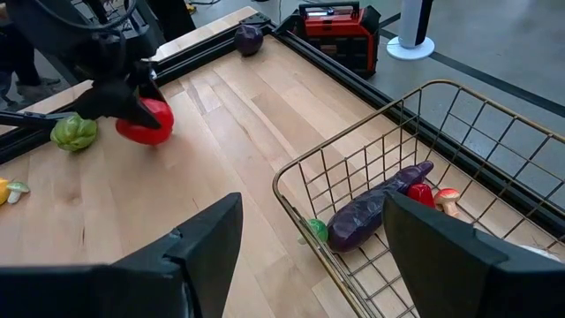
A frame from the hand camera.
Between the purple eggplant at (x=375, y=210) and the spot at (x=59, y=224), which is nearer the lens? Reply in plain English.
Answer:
Weighing the spot at (x=59, y=224) against the purple eggplant at (x=375, y=210) for camera distance, the nearer is the purple eggplant at (x=375, y=210).
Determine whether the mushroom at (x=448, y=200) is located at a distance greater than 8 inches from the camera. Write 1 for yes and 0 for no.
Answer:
1
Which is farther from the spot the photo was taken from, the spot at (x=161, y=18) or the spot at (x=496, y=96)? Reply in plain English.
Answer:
Looking at the spot at (x=161, y=18) and the spot at (x=496, y=96), the one further back is the spot at (x=161, y=18).
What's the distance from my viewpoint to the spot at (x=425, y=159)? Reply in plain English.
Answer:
The distance between the camera and the spot at (x=425, y=159) comes out to 15.2 inches.
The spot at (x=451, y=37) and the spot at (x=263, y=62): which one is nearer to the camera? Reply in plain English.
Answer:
From the camera's viewpoint, the closer of the spot at (x=451, y=37) and the spot at (x=263, y=62) is the spot at (x=263, y=62).
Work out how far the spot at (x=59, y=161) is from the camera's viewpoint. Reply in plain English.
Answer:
The depth of the spot at (x=59, y=161) is 21.3 inches.
